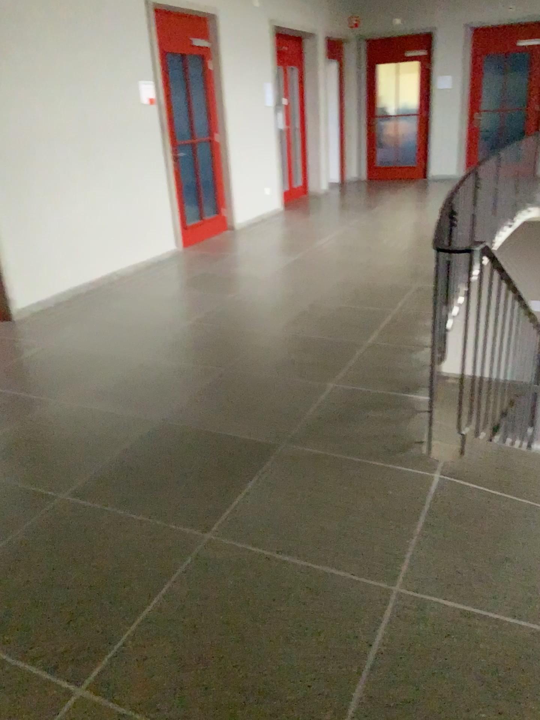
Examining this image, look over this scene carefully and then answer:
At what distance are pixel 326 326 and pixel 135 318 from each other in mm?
1448

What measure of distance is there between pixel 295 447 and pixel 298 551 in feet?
2.22

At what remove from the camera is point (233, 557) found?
2.06 meters

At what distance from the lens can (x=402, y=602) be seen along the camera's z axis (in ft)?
5.96

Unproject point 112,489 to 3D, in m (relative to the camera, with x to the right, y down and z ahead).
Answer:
(-0.64, 0.56, 2.45)

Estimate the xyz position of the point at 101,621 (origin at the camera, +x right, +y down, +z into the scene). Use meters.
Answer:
(-0.51, 0.81, 1.81)

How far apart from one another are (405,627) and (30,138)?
177 inches

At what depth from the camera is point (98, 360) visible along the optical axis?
3.77 m

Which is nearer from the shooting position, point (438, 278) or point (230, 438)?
point (230, 438)

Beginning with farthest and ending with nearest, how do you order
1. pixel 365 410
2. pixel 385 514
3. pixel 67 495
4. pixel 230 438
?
1. pixel 365 410
2. pixel 230 438
3. pixel 67 495
4. pixel 385 514

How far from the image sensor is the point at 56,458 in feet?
8.83

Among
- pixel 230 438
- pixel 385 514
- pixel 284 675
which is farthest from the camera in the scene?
pixel 230 438

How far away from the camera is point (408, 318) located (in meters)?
4.22

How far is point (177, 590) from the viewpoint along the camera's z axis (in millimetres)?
1918

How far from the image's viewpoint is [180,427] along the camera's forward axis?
9.50 ft

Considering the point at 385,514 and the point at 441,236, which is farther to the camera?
the point at 441,236

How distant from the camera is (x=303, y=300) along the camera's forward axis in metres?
4.66

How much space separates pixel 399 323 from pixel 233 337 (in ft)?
3.75

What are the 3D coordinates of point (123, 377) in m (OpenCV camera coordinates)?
(-0.85, 0.14, 3.50)

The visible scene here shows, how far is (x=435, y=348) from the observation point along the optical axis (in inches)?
126

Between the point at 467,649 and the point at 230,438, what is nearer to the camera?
the point at 467,649

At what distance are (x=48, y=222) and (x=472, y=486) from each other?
157 inches

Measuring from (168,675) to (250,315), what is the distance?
303cm
